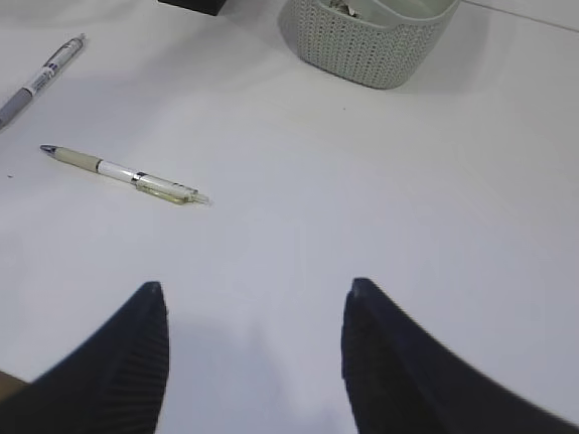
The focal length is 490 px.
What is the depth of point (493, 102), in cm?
50.2
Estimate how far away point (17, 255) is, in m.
0.364
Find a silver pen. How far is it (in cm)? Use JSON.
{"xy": [22, 98], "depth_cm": 44.7}
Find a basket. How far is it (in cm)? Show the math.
Position in the image: (412, 23)
Endpoints: (296, 28), (444, 28)
Span in pixels = 444 - 296 = 148 px
Actual span: about 13.6 cm
Depth = focal length * actual span / span in pixels = 490 * 13.6 / 148 = 45.0 cm
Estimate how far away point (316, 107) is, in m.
0.479
